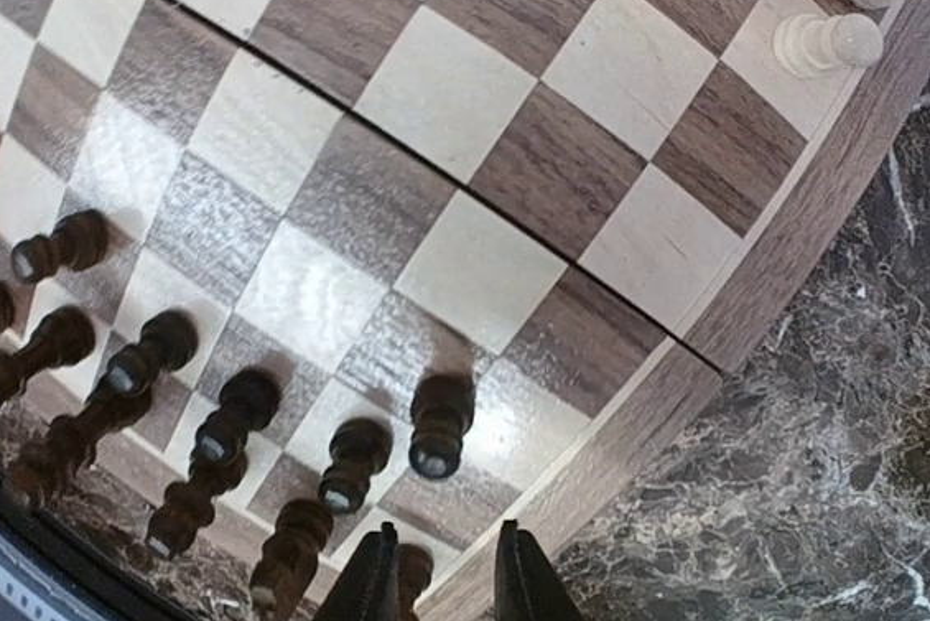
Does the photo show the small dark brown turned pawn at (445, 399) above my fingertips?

yes

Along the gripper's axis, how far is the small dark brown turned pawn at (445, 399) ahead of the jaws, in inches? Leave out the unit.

1.7

